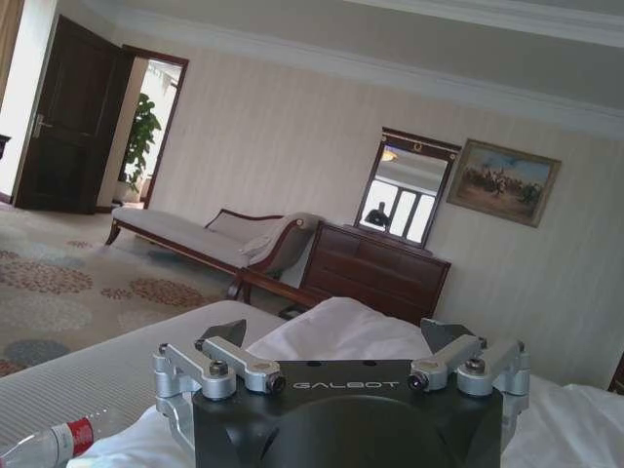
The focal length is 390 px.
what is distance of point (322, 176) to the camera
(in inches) Approximately 149 in
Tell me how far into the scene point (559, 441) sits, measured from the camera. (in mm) Approximately 993 mm
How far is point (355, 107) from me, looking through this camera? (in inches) Approximately 145 in
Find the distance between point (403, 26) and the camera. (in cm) Approximately 283 cm
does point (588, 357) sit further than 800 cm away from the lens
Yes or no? No
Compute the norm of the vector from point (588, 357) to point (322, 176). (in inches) Approximately 110 in
